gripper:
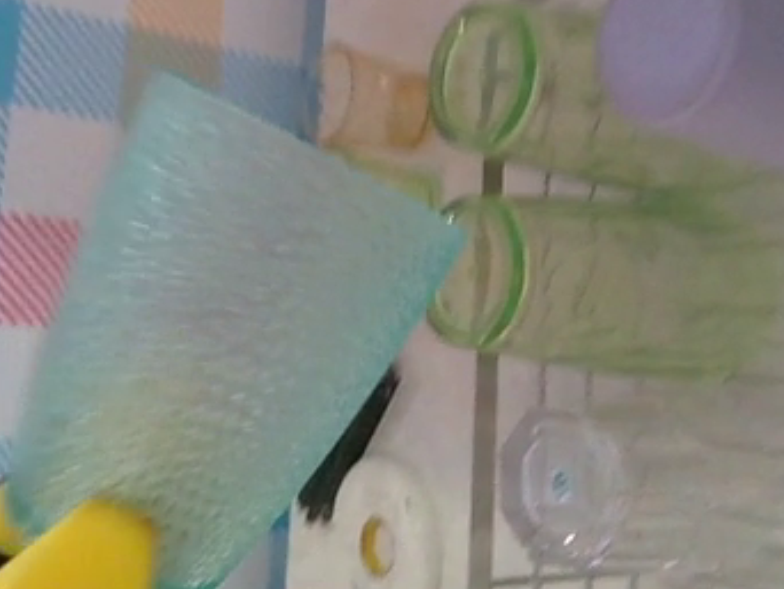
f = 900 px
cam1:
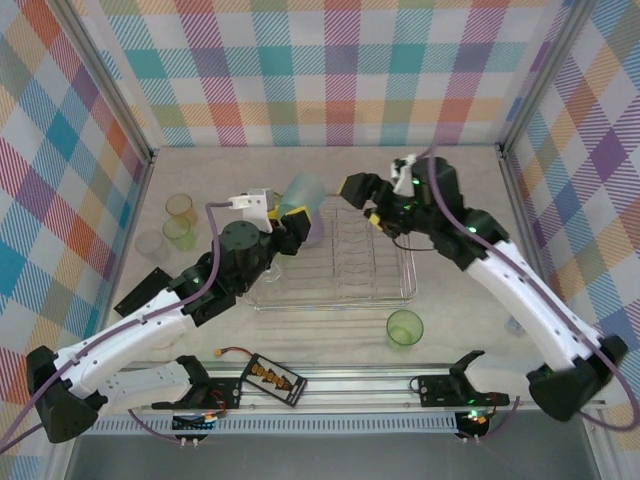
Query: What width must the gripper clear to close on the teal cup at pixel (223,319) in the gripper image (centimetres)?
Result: 6.5 centimetres
